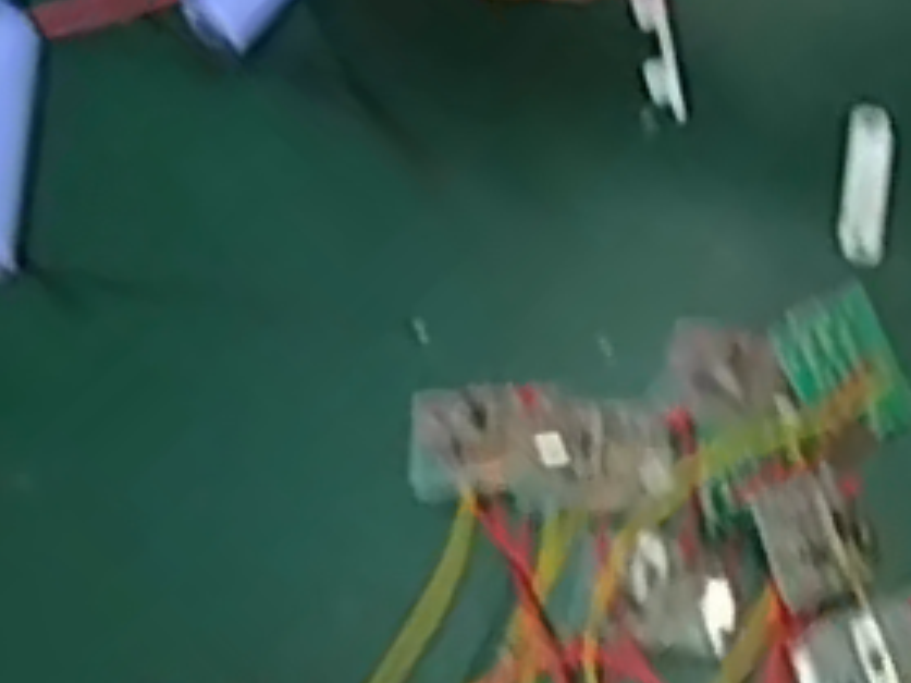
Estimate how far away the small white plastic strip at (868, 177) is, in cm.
49.1
